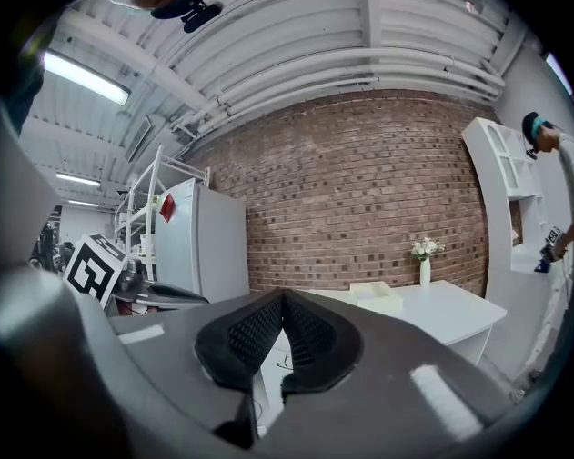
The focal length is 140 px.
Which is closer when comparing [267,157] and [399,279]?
[399,279]

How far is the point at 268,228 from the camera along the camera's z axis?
1.15m

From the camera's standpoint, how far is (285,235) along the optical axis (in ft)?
3.62

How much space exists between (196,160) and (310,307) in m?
2.25

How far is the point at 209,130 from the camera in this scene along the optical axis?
1289 millimetres

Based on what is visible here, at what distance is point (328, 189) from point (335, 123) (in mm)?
638

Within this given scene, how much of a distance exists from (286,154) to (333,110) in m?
0.64

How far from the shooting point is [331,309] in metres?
0.07

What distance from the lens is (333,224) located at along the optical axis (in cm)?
97.8

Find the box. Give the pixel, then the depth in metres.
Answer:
(377, 293), 0.751 metres

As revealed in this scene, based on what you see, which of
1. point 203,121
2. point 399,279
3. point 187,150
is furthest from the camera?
point 187,150

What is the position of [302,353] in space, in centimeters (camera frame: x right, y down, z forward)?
(1.0, 8.1, 7.3)

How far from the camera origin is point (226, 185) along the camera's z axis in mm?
1350

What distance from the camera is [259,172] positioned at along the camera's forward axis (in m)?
1.21

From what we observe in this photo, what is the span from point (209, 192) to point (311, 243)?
0.80 meters

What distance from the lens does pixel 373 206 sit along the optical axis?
883 mm

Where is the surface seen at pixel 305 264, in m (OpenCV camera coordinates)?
(0.140, 0.274, 1.037)
